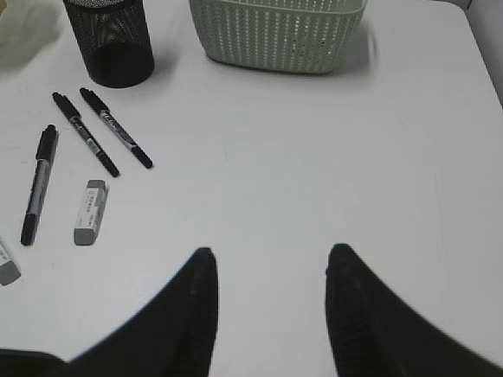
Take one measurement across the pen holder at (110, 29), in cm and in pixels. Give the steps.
Actual size ≈ 7.1 cm
Edge pixels: (79, 46), (147, 33)
Size in the image = √((147 − 79)² + (46 − 33)²) = 69 px
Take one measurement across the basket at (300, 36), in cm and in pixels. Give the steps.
Actual size ≈ 17.0 cm
Edge pixels: (199, 36), (350, 36)
Size in the image = 350 − 199 = 151 px
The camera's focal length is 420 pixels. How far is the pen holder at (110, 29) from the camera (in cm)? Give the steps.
Distance = focal length × actual size / size in the image = 420 × 7.1 / 69 = 43.2 cm
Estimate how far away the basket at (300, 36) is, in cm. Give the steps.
Distance = focal length × actual size / size in the image = 420 × 17.0 / 151 = 47.3 cm
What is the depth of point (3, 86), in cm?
46.6
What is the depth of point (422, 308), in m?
0.34
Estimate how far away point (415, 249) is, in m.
0.38
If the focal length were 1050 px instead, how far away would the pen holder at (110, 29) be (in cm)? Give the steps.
Distance = focal length × actual size / size in the image = 1050 × 7.1 / 69 = 108.0 cm
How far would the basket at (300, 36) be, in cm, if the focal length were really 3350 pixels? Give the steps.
Distance = focal length × actual size / size in the image = 3350 × 17.0 / 151 = 377.2 cm
